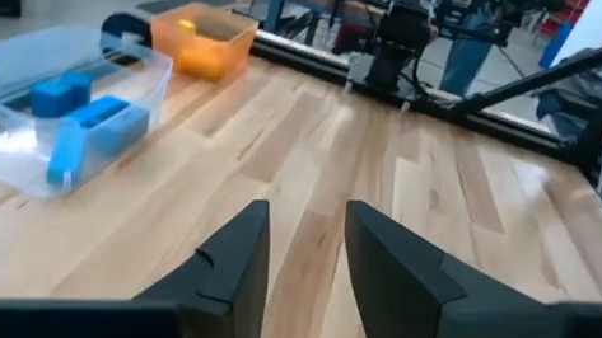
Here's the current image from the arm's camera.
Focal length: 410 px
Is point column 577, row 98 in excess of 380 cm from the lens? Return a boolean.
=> False
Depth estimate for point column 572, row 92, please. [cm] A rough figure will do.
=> 267 cm
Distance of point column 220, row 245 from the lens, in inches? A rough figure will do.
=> 3 in
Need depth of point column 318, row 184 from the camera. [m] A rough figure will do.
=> 0.47 m
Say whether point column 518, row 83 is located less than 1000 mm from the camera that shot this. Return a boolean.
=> True
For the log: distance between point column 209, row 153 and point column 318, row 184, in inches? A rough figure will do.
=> 5 in
